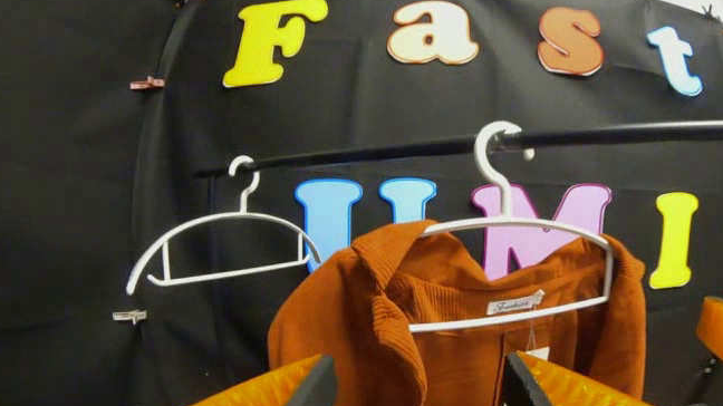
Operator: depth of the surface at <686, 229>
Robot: 662 mm from the camera.
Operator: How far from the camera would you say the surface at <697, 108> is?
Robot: It's roughly 652 mm from the lens.
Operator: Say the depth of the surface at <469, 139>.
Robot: That's 314 mm.
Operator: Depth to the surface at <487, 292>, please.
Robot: It's 307 mm away.
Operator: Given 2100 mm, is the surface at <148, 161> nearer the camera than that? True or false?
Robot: True
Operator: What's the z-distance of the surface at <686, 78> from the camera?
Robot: Maybe 657 mm.
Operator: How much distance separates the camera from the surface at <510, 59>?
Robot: About 802 mm.
